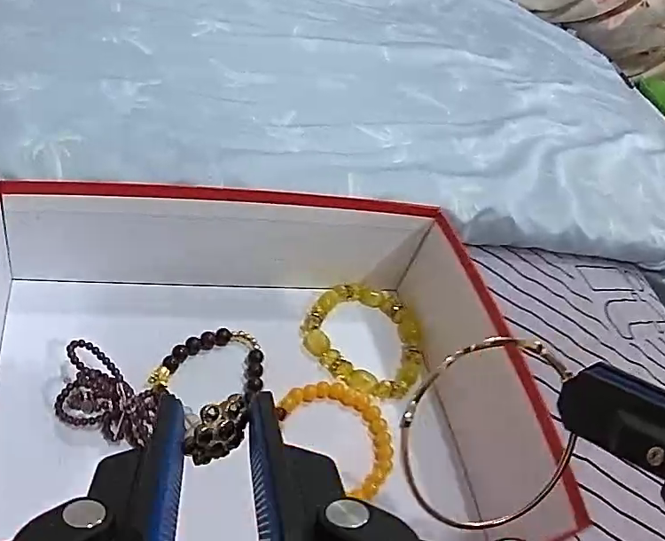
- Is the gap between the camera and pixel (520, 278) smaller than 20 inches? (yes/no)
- yes
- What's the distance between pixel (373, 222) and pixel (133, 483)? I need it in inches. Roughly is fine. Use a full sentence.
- The distance from pixel (373, 222) to pixel (133, 483) is 9 inches.
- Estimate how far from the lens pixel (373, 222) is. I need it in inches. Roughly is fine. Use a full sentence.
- From the viewpoint of this photo, pixel (373, 222) is 11 inches away.
